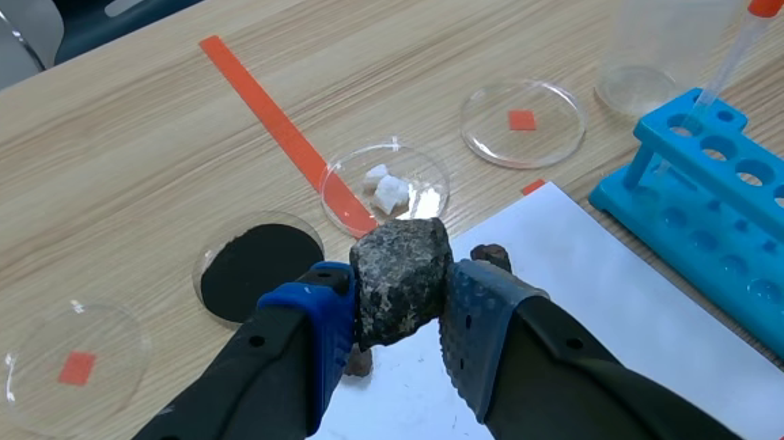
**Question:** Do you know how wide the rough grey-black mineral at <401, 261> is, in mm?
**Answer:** I'd put it at 24 mm.

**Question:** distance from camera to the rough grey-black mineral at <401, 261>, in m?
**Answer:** Depth: 0.144 m.

